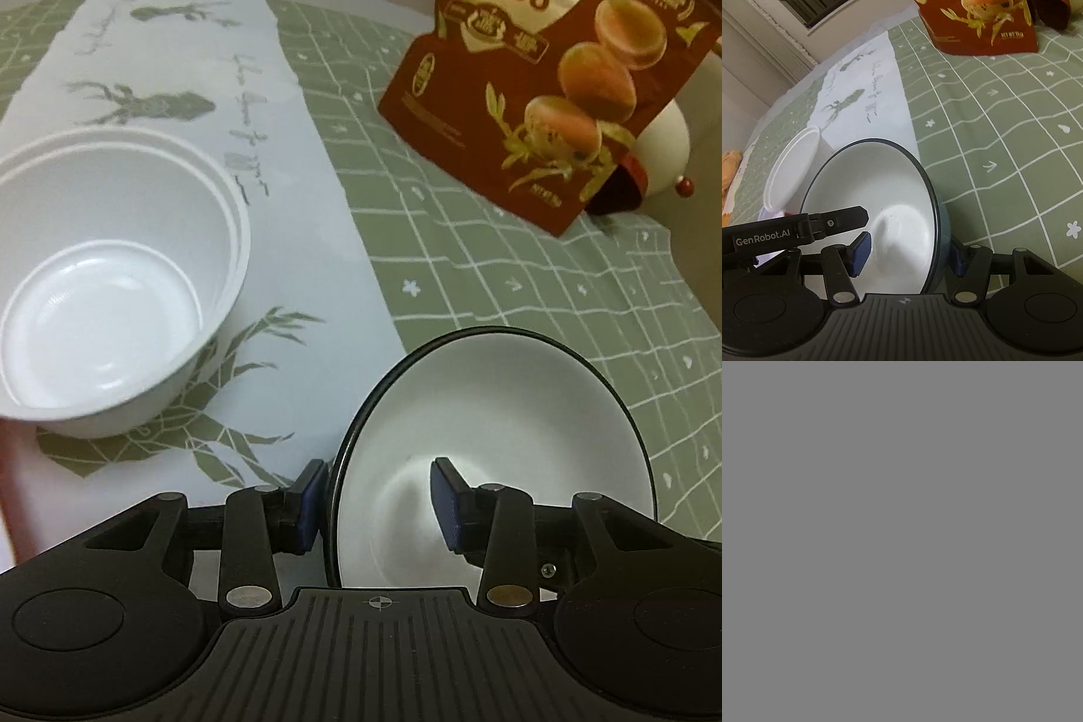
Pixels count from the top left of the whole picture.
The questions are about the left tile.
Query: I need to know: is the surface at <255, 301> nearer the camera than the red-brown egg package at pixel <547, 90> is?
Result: Yep.
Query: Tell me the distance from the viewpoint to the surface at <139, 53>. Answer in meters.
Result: It's 0.348m away.
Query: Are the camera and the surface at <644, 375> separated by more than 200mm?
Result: Yep.
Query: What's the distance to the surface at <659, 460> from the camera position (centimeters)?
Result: Roughly 30.4cm from the viewpoint.
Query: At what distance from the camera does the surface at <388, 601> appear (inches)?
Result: Around 2.4in.
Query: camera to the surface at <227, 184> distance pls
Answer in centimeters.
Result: Looks like 17.9cm.
